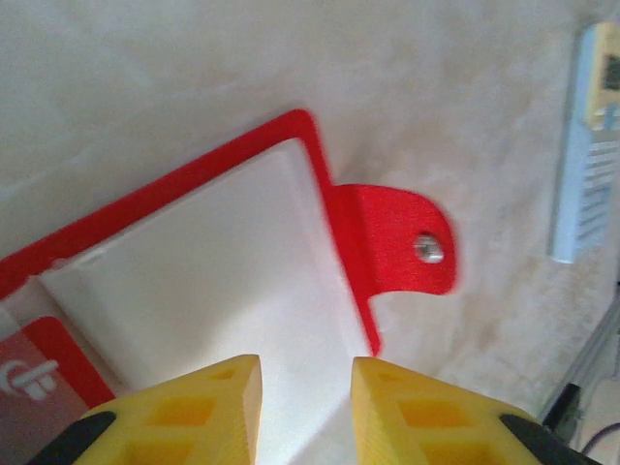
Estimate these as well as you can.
1. Next, the distance between the red card at (x=39, y=373) and point (x=418, y=111). I need it in inches. Return JSON.
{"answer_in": 5.9}
2. Next, the distance between the open card holder at (x=194, y=262) and point (x=106, y=67). I need it in inches. Return JSON.
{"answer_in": 2.0}
3. Next, the distance between point (x=374, y=231) and point (x=425, y=403). I need it in inches. Return JSON.
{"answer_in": 2.9}
4. Next, the distance between point (x=16, y=437) and point (x=573, y=357). I need it in inches. Return JSON.
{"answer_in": 18.6}
5. Depth check: is the red card at (x=39, y=373) in front of point (x=261, y=131) from the camera's point of view? Return JSON.
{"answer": true}
6. Which is at a greater distance from the camera, point (x=418, y=111) or the open card holder at (x=194, y=262)? Return JSON.
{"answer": "point (x=418, y=111)"}
7. camera distance: point (x=573, y=357) less than point (x=425, y=403)? Return JSON.
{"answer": false}
8. Point (x=106, y=67) is less than 7 in from camera, true? Return JSON.
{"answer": true}
